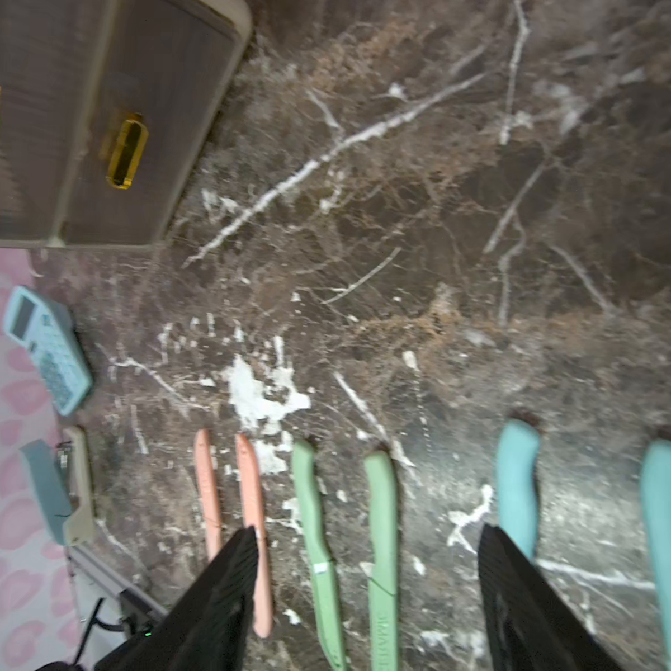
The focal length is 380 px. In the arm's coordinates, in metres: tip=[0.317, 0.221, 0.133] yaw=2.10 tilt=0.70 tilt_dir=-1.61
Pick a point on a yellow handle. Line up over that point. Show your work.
Yellow handle: pixel (124, 159)
Going straight down, the gripper lands at: (503, 420)
Gap right in the picture ≈ -0.246 m
Gap up in the picture ≈ 0.146 m
Picture right, in the arm's axes = (cos(yaw), sin(yaw)) = (cos(2.10), sin(2.10)) = (-0.505, 0.863)
Picture up, in the arm's axes = (-sin(yaw), cos(yaw)) = (-0.863, -0.505)
Move = gap right × picture right + gap up × picture up = -0.246 × (-0.505, 0.863) + 0.146 × (-0.863, -0.505) = (-0.002, -0.286) m
New position = tip + move = (0.317, 0.221) + (-0.002, -0.286) = (0.315, -0.065) m
Length of the move = √((-0.002)² + (-0.286)²) = 0.286 m
Already lined up (within 0.02 m)? 0.286 ≥ 0.02, so no
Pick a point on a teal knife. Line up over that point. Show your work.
Teal knife: pixel (322, 567)
Going straight down, the gripper lands at: (503, 420)
Gap right in the picture ≈ -0.124 m
Gap up in the picture ≈ -0.128 m
Picture right, in the arm's axes = (cos(yaw), sin(yaw)) = (cos(2.10), sin(2.10)) = (-0.505, 0.863)
Picture up, in the arm's axes = (-sin(yaw), cos(yaw)) = (-0.863, -0.505)
Move = gap right × picture right + gap up × picture up = -0.124 × (-0.505, 0.863) + (-0.128) × (-0.863, -0.505) = (0.173, -0.042) m
New position = tip + move = (0.317, 0.221) + (0.173, -0.042) = (0.490, 0.179) m
Length of the move = √(0.173² + (-0.042)²) = 0.178 m
Already lined up (within 0.02 m)? 0.178 ≥ 0.02, so no
